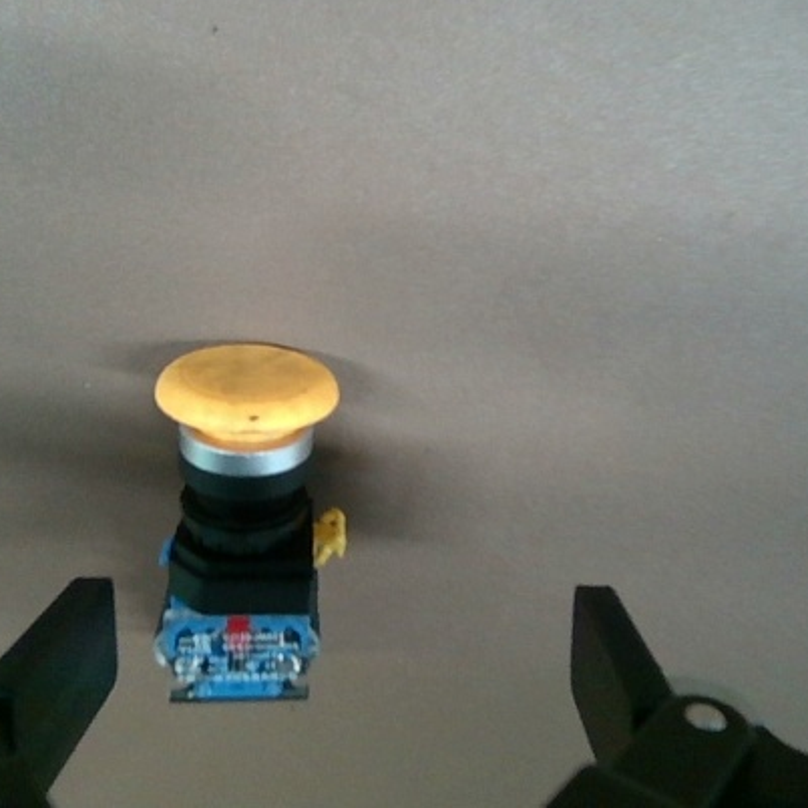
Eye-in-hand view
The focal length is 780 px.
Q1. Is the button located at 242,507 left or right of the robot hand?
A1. left

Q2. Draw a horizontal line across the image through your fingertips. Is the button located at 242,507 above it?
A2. yes

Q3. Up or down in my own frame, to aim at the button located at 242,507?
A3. up

